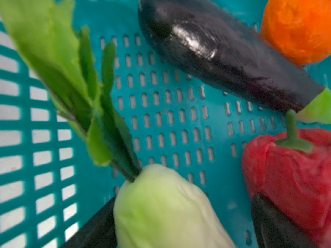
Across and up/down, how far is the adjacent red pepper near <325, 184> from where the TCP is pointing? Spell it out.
right six centimetres, up four centimetres
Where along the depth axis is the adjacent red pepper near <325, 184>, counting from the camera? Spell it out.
six centimetres
